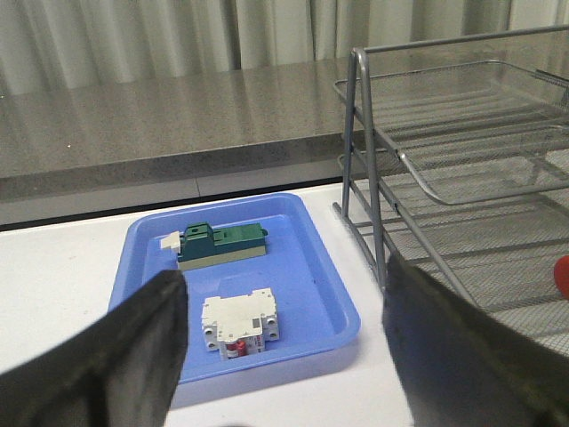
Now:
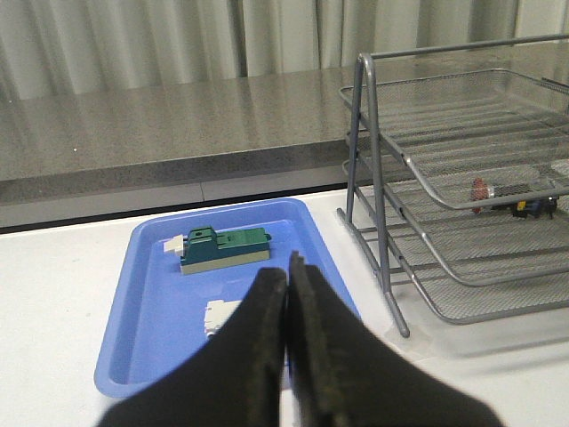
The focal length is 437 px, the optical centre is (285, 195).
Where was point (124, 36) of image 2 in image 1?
[117, 30]
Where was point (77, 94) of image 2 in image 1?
[71, 89]
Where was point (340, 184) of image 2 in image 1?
[336, 178]
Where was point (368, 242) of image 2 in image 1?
[364, 236]
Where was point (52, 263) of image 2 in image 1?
[48, 261]
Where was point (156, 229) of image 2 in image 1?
[152, 226]
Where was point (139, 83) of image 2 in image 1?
[132, 76]
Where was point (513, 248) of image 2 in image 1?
[507, 240]
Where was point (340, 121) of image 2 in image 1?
[335, 114]
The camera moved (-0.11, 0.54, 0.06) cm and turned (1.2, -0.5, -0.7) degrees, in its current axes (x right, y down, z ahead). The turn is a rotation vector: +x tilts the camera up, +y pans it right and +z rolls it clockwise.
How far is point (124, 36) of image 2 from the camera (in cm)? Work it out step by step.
In image 1: (117, 30)
Lens distortion: small
Corrected for the turn = (117, 30) rotated by (-1.2, 0.5, 0.7) degrees = (125, 39)
Disparity in y = 39 - 36 = 3 px, too small to triangulate
Depth ≈ 103.3 cm
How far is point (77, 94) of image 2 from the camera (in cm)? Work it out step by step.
In image 1: (71, 89)
Lens distortion: small
Corrected for the turn = (71, 89) rotated by (-1.2, 0.5, 0.7) degrees = (78, 97)
Disparity in y = 97 - 94 = 3 px, too small to triangulate
Depth ≈ 110.2 cm
